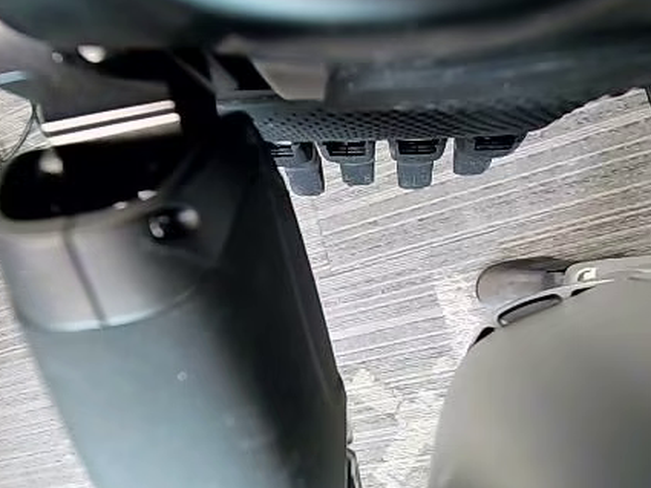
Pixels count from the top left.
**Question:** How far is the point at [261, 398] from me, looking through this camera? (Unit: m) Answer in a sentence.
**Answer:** The point at [261, 398] appears at a camera distance of 0.064 metres.

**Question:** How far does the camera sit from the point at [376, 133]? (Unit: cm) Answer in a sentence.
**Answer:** Relative to the camera, the point at [376, 133] sits at a depth of 8.6 centimetres.

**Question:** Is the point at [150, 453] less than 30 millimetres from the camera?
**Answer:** No

